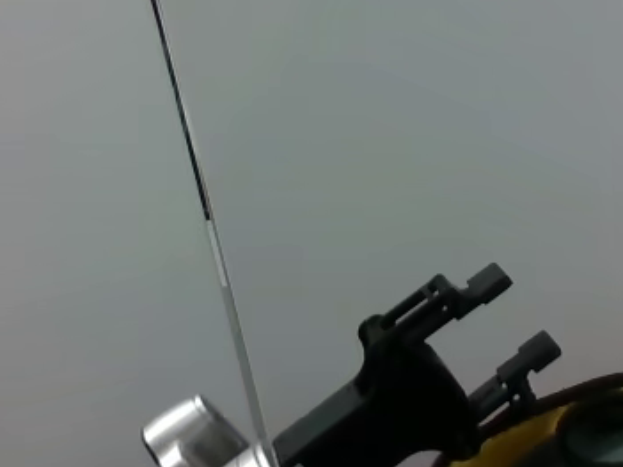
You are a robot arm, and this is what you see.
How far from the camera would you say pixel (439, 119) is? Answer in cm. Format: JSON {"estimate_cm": 88.0}
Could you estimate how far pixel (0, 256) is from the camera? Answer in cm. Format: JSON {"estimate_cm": 82.8}
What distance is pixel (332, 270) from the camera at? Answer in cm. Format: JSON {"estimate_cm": 85.7}
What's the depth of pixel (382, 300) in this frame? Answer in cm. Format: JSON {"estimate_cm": 85.9}
